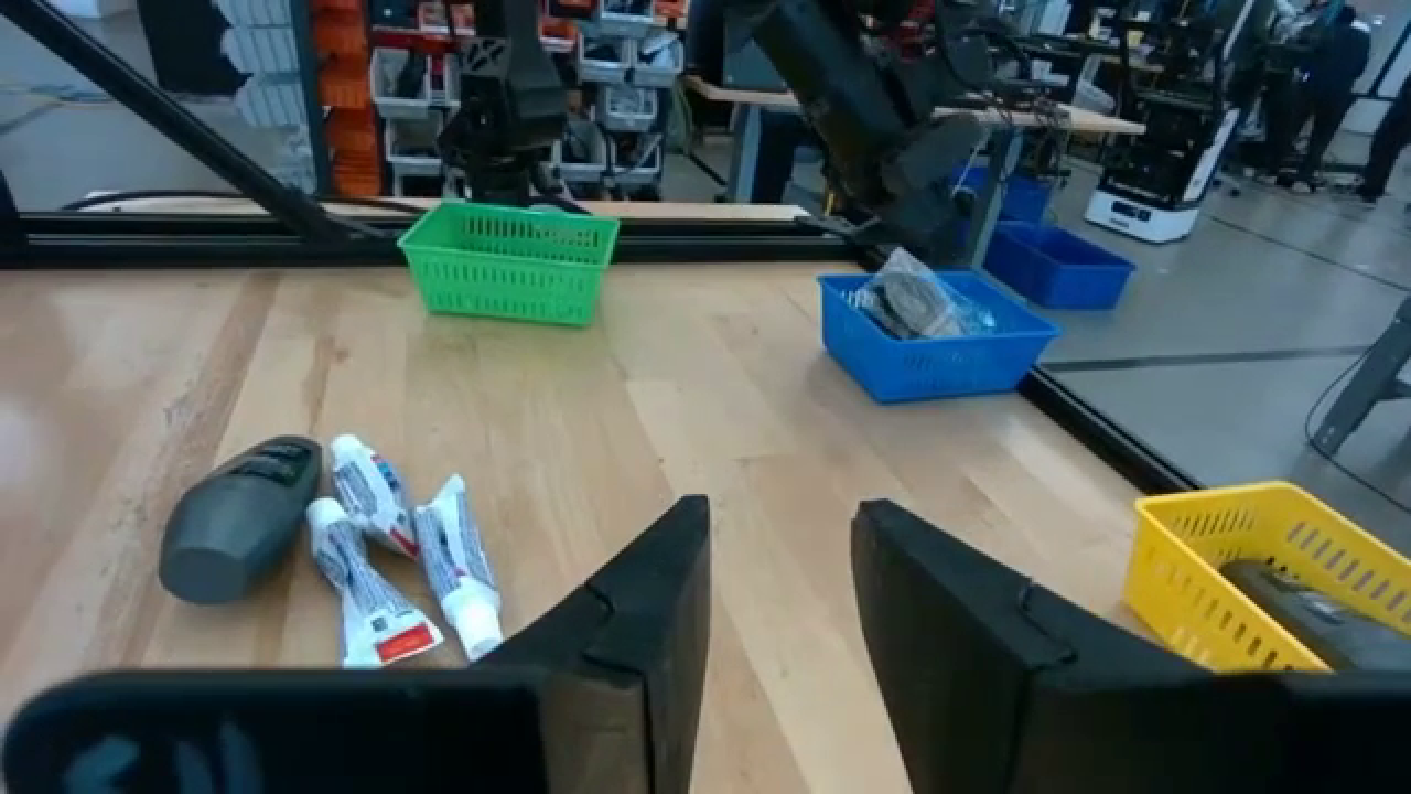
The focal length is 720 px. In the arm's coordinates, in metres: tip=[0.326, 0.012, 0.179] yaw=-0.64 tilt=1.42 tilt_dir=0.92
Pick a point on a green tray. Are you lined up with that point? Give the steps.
Green tray: pixel (508, 263)
Going straight down, the gripper lands: below the image
Gap right in the image ≈ -0.146 m
Gap up in the image ≈ 0.405 m
Image right, in the arm's axes = (cos(yaw), sin(yaw)) = (cos(-0.64), sin(-0.64)) = (0.802, -0.597)
Image up, in the arm's axes = (-sin(yaw), cos(yaw)) = (0.597, 0.802)
Move = gap right × image right + gap up × image up = -0.146 × (0.802, -0.597) + 0.405 × (0.597, 0.802) = (0.125, 0.412) m
New position = tip + move = (0.326, 0.012) + (0.125, 0.412) = (0.451, 0.424) m
Length of the move = √(0.125² + 0.412²) = 0.431 m
Lined up (within 0.02 m)? 0.431 ≥ 0.02, so no
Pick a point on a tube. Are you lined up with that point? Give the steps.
Tube: pixel (448, 532)
Going straight down, the gripper lands: below the image
Gap right in the image ≈ -0.116 m
Gap up in the image ≈ 0.164 m
Image right, in the arm's axes = (cos(yaw), sin(yaw)) = (cos(-0.64), sin(-0.64)) = (0.802, -0.597)
Image up, in the arm's axes = (-sin(yaw), cos(yaw)) = (0.597, 0.802)
Move = gap right × image right + gap up × image up = -0.116 × (0.802, -0.597) + 0.164 × (0.597, 0.802) = (0.005, 0.201) m
New position = tip + move = (0.326, 0.012) + (0.005, 0.201) = (0.331, 0.213) m
Length of the move = √(0.005² + 0.201²) = 0.201 m
Lined up (within 0.02 m)? 0.201 ≥ 0.02, so no
